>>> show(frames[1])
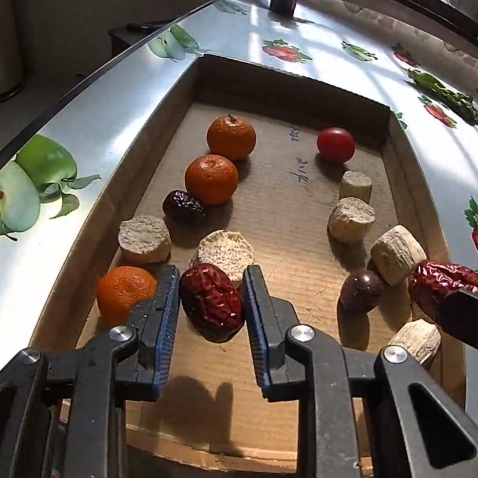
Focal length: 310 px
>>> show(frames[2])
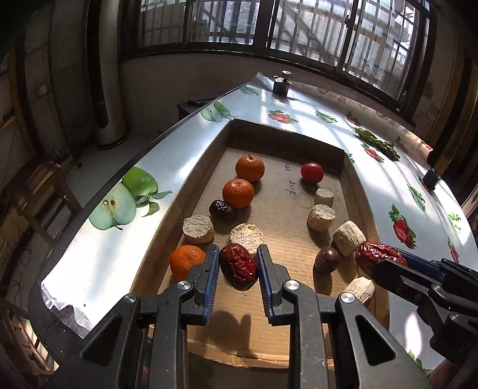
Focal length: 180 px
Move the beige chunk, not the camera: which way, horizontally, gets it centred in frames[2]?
left
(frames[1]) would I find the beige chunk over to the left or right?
right
